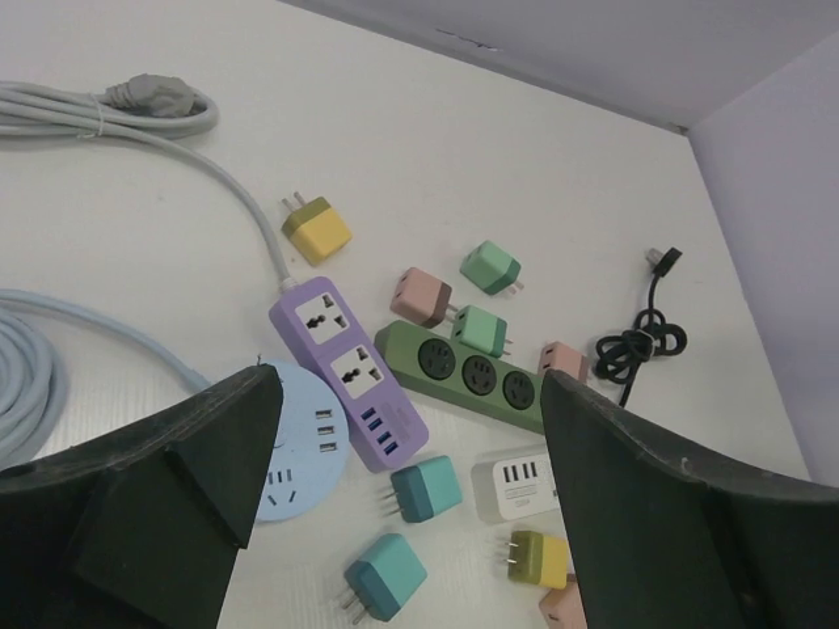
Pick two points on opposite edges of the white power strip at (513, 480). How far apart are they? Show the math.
True size ≈ 4.9 cm
Edges: (509, 459), (520, 518)
Size in the image = sqrt((520 - 509)^2 + (518 - 459)^2) = 60 px
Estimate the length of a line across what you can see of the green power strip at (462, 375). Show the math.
True size ≈ 5.0 cm
Edges: (453, 402), (471, 349)
Size in the image = sqrt((471 - 453)^2 + (402 - 349)^2) = 56 px
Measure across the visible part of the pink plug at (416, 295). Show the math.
True size ≈ 5.0 cm
Edges: (397, 286), (446, 311)
Size in the image = sqrt((446 - 397)^2 + (311 - 286)^2) = 55 px
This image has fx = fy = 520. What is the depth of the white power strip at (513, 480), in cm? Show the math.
Depth = focal length * true size / size in the image = 520 * 4.9 / 60 = 42.5 cm
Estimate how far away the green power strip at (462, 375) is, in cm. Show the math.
Depth = focal length * true size / size in the image = 520 * 5.0 / 56 = 46.4 cm
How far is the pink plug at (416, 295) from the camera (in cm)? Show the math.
Depth = focal length * true size / size in the image = 520 * 5.0 / 55 = 47.3 cm
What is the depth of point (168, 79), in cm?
38.0
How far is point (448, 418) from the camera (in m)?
0.461
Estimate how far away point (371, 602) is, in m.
0.360
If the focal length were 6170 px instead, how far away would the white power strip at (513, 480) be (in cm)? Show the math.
Depth = focal length * true size / size in the image = 6170 * 4.9 / 60 = 503.9 cm
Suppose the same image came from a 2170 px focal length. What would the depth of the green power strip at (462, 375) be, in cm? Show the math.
Depth = focal length * true size / size in the image = 2170 * 5.0 / 56 = 193.8 cm
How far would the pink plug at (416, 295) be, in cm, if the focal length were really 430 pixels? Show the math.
Depth = focal length * true size / size in the image = 430 * 5.0 / 55 = 39.1 cm
